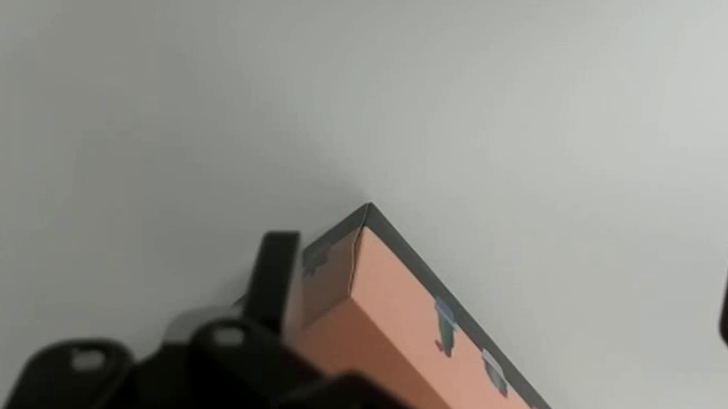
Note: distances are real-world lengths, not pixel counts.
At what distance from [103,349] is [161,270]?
15.89 inches

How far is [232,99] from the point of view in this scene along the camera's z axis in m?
0.459

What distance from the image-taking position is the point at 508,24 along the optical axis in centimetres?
43.2

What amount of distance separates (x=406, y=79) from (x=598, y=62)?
0.107 meters

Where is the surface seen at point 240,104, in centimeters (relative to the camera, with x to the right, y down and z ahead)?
(-7.2, -5.8, 46.0)

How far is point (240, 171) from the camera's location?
475 mm

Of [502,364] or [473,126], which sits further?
[502,364]

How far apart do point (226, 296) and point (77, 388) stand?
1.344ft

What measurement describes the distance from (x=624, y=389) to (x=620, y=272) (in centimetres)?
8.3

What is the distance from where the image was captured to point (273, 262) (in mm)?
142

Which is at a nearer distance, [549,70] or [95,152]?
[549,70]

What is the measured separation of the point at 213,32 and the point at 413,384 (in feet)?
0.735

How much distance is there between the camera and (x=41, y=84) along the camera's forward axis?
0.465m

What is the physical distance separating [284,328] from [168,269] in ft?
1.280

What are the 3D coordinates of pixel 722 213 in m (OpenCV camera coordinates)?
(0.210, 0.005, 0.462)

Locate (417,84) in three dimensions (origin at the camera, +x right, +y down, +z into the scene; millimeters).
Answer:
(30, -69, 448)

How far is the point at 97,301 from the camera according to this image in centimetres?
51.6

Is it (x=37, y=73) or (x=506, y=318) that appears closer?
(x=37, y=73)

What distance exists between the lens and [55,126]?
47.4 cm

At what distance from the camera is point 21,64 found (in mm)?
462

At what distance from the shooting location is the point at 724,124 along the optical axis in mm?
443
